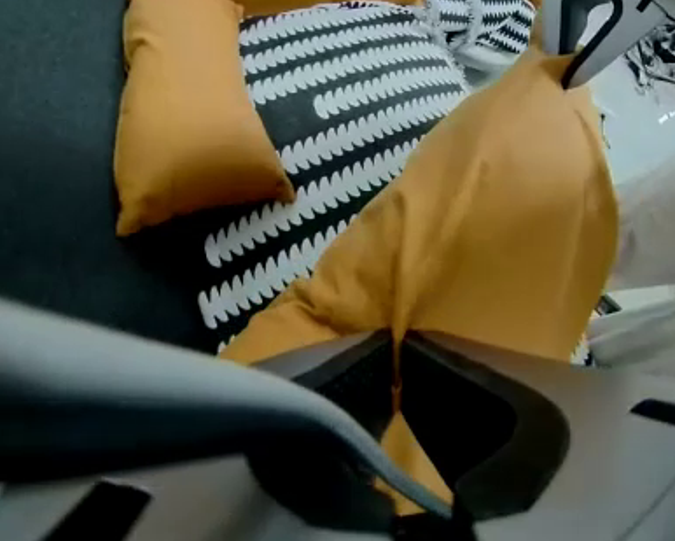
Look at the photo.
Locate any leaning cushion and estimate the distance from the camera (cm). Answer "None" if you can't see it.
(x=187, y=116), 23.2 centimeters
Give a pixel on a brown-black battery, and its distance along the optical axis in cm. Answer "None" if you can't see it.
None
